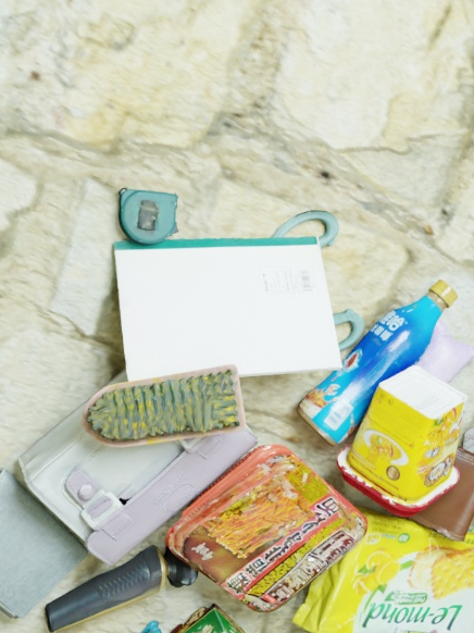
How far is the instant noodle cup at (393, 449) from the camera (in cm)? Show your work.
Edge pixels: (449, 384), (381, 505)
Actual size across the view: about 15.0 cm
Size in the image = sqrt((449 - 381)^2 + (505 - 384)^2) = 139 px
Focal length: about 1000 px
Distance = focal length * actual size / size in the image = 1000 * 15.0 / 139 = 107.9 cm
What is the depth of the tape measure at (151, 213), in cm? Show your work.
Edge pixels: (118, 216), (176, 216)
Actual size across the view: about 5.6 cm
Size in the image = 176 - 118 = 58 px
Distance = focal length * actual size / size in the image = 1000 * 5.6 / 58 = 96.6 cm
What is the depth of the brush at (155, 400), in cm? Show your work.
Edge pixels: (83, 422), (242, 397)
Actual size across the view: about 14.8 cm
Size in the image = sqrt((242 - 83)^2 + (422 - 397)^2) = 161 px
Distance = focal length * actual size / size in the image = 1000 * 14.8 / 161 = 91.9 cm
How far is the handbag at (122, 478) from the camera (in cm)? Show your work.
Edge pixels: (92, 554), (243, 425)
Actual size across the view: about 20.0 cm
Size in the image = sqrt((243 - 92)^2 + (554 - 425)^2) = 199 px
Distance = focal length * actual size / size in the image = 1000 * 20.0 / 199 = 100.5 cm
